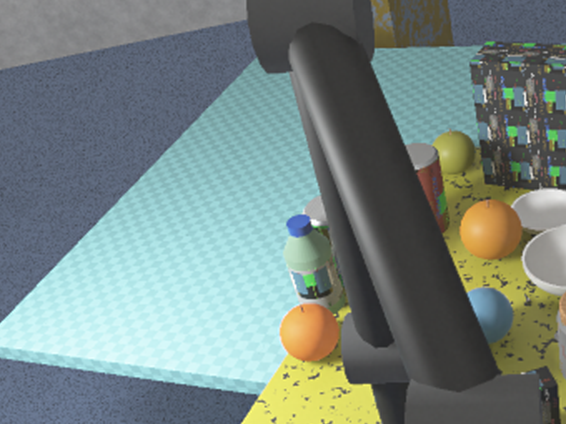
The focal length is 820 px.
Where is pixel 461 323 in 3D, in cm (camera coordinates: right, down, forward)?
(9.8, 6.1, 43.9)

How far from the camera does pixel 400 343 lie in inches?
17.82

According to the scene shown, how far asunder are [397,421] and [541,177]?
54.6cm

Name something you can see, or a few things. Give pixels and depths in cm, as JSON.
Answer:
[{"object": "bowl", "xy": [546, 210], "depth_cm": 111.0}, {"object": "ball", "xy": [491, 311], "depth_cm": 89.6}]

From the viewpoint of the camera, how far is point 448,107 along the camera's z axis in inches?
56.49

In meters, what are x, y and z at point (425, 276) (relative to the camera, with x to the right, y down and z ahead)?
(0.080, 0.036, 0.451)

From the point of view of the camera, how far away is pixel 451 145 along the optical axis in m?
1.212

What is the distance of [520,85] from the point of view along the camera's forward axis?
1.079 m

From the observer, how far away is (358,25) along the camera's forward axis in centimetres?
53.8

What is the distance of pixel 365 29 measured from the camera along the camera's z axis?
55.7 cm

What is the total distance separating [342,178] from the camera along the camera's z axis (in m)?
0.498

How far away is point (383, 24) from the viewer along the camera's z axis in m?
2.294

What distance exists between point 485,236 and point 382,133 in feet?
1.841
